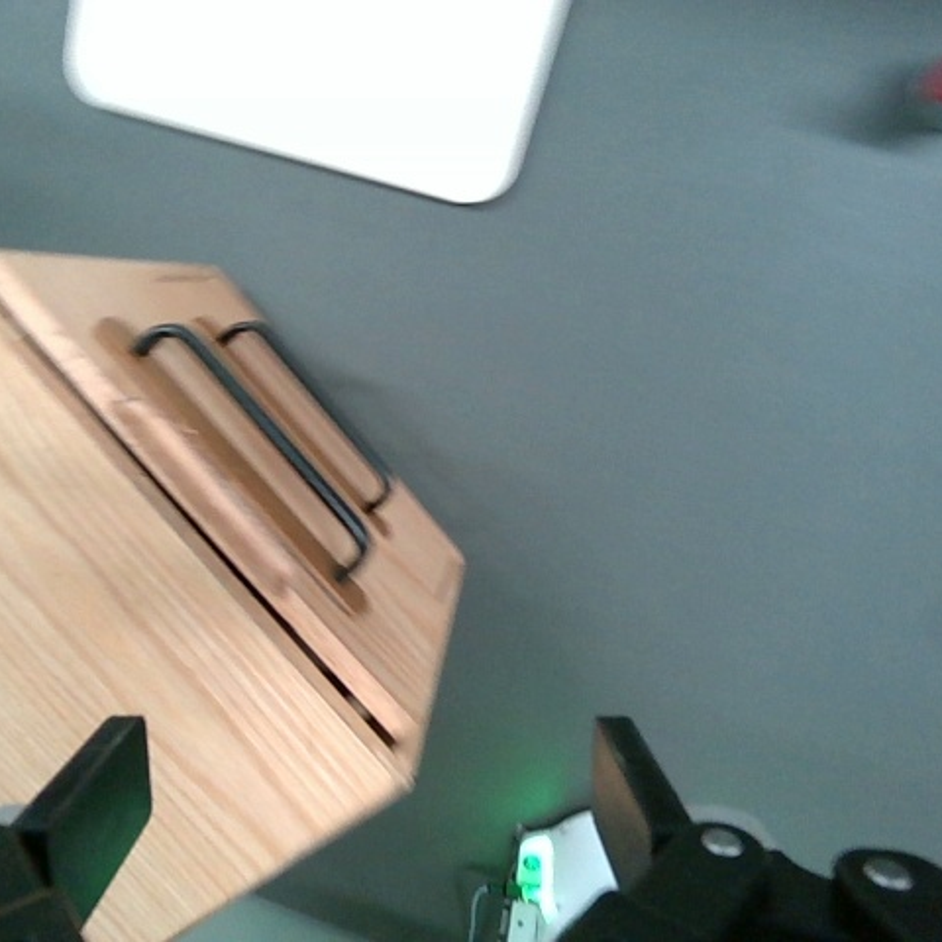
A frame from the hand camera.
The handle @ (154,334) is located 0.312 m from the end effector's fingertips.
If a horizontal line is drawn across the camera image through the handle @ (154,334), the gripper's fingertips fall below it.
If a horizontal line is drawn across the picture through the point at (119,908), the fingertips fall above it.
